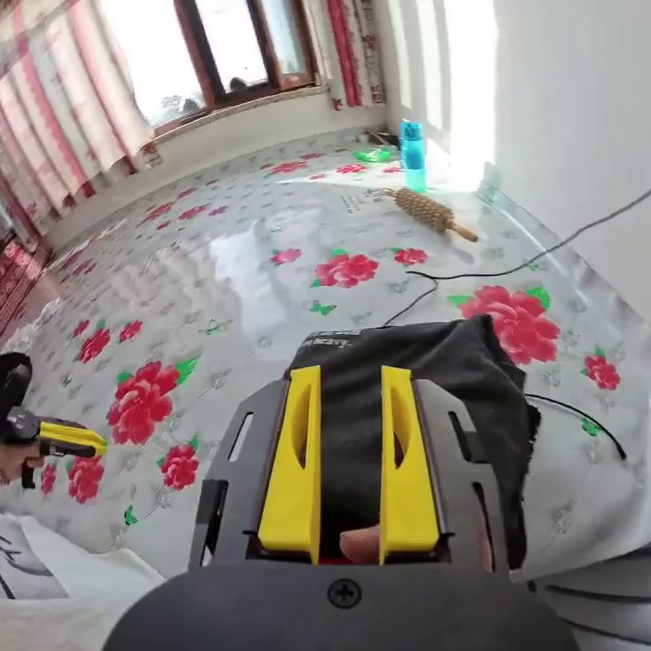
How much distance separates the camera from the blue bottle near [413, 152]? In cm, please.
85.5 cm
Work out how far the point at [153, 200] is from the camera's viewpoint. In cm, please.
165.8 cm
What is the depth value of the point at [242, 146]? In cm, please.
163.2 cm
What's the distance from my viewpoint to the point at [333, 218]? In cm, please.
95.2 cm
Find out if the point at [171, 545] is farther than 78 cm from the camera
no
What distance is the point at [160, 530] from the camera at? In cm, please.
36.1 cm
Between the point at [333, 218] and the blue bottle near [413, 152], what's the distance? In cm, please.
36.3 cm
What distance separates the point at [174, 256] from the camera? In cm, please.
100.0 cm
